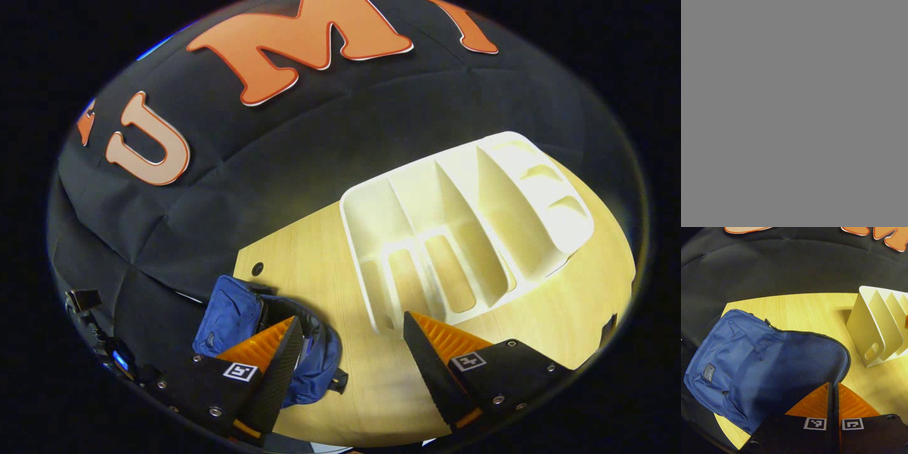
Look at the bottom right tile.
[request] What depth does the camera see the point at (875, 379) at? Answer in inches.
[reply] From where the picture was taken, the point at (875, 379) is about 13.1in away.
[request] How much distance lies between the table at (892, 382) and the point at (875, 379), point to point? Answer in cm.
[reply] A string stretched from the table at (892, 382) to the point at (875, 379) would measure 7.5cm.
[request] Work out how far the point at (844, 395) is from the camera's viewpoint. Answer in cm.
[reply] The point at (844, 395) is at a depth of 10.5cm.
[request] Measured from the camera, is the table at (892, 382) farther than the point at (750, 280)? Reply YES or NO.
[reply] NO
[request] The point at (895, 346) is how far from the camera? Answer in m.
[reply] Seen from the camera, the point at (895, 346) lies at a depth of 0.296m.
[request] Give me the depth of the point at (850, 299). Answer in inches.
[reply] In camera coordinates, the point at (850, 299) has a depth of 23.1in.
